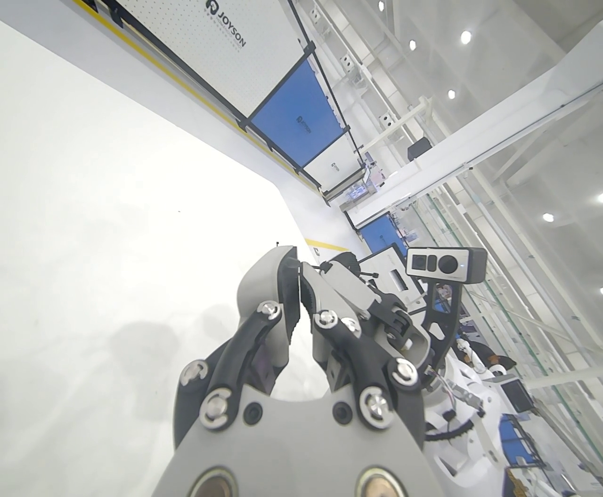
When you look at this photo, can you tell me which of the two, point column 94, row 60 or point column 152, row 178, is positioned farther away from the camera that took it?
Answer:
point column 94, row 60
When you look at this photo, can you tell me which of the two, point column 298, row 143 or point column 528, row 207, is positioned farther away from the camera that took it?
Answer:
point column 528, row 207
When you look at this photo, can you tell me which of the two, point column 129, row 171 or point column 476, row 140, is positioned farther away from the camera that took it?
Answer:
point column 476, row 140
